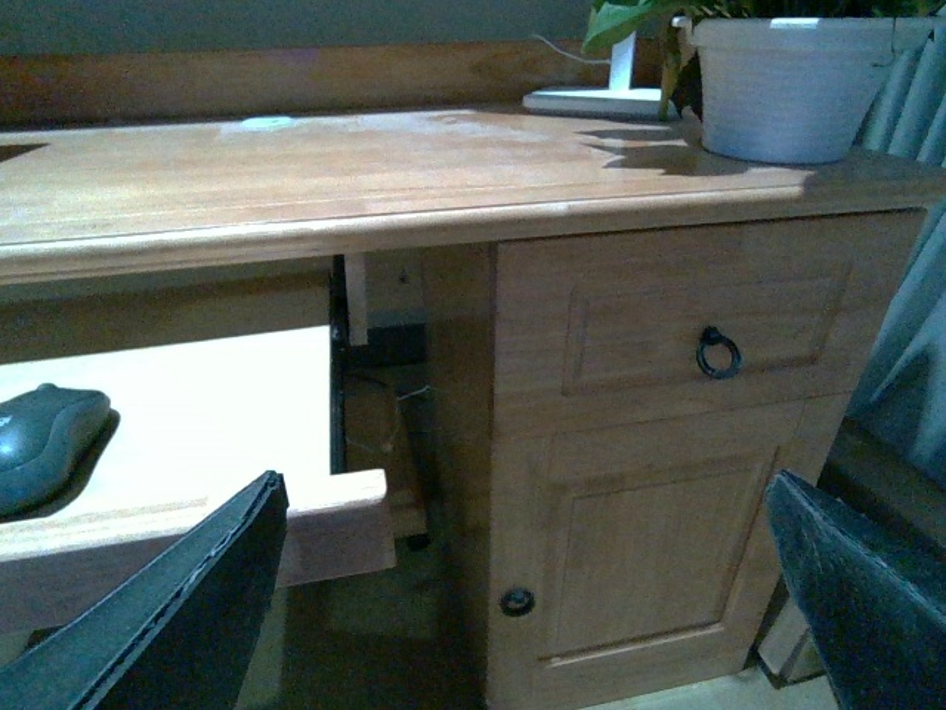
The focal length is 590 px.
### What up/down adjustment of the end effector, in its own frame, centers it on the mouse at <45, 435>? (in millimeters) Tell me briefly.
Move 90 millimeters down.

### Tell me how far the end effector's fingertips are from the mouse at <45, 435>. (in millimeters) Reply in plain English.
Straight-line range from the fingertips to the mouse at <45, 435>: 258 millimeters.

